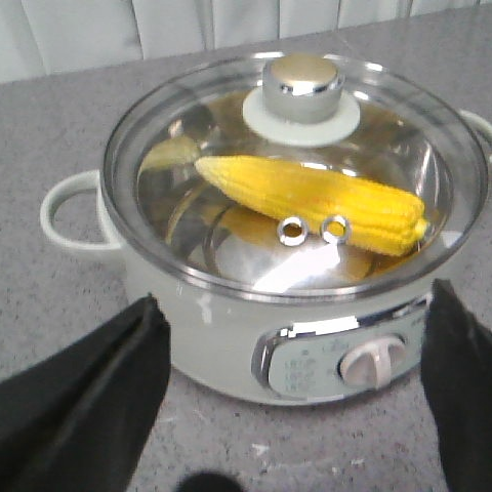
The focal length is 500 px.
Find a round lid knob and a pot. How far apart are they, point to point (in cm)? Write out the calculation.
Round lid knob: at (301, 82), depth ≈ 26.9 cm
Pot: at (288, 313), depth ≈ 24.5 cm
Gap across the image ≈ 11.9 cm
Depth gap = 26.9 − 24.5 = 2.4 cm
Straight-line distance = √(gap across the image² + depth gap²) = √(11.9² + 2.4²) = 12.1 cm
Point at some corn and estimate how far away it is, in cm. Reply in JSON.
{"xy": [383, 214], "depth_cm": 34.6}
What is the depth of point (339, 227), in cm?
35.4
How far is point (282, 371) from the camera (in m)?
0.271
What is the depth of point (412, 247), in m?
0.349
